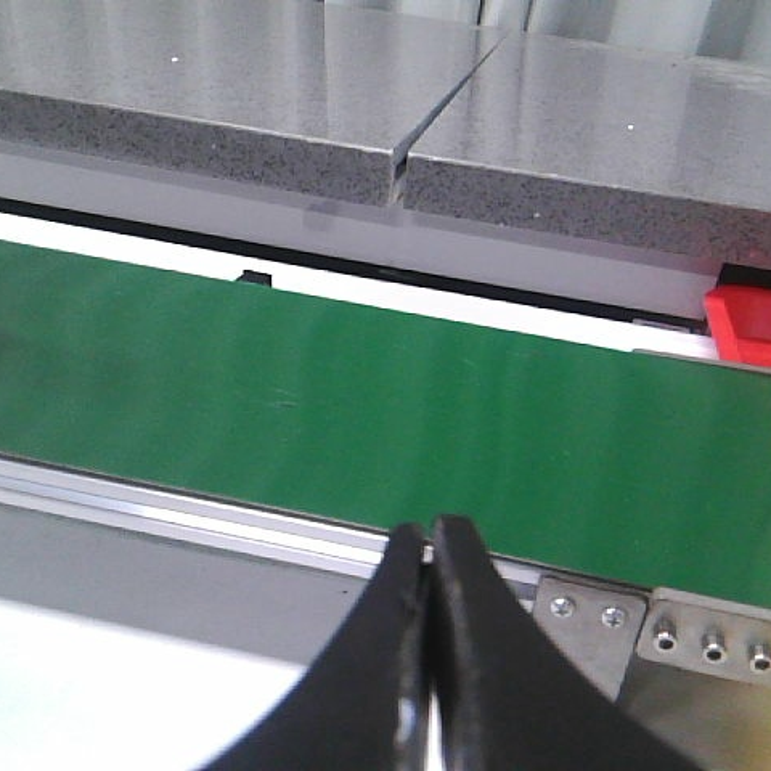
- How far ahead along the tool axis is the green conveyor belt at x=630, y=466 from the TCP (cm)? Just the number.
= 16.6
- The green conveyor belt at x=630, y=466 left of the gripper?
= no
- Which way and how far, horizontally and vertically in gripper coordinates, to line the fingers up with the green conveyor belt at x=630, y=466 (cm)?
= 7.3 right and 6.8 down
